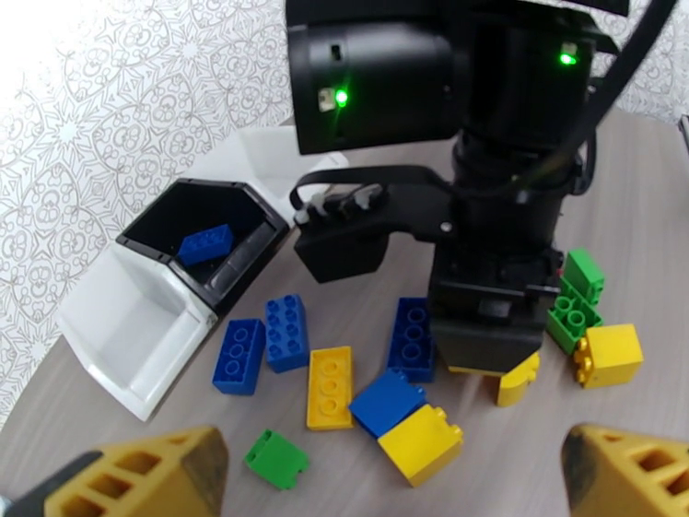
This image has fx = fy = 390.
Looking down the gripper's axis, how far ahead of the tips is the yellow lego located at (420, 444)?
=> 80 mm
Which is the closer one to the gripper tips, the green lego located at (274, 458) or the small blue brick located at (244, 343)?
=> the green lego
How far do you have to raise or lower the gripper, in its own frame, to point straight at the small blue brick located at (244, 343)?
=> down: 111 mm
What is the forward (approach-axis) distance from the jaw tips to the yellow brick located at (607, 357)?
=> 109 mm
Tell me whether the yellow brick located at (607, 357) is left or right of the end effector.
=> right
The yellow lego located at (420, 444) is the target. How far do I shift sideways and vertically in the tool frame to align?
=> right: 20 mm; down: 103 mm
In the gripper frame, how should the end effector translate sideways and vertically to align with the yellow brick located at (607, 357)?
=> right: 147 mm; down: 68 mm
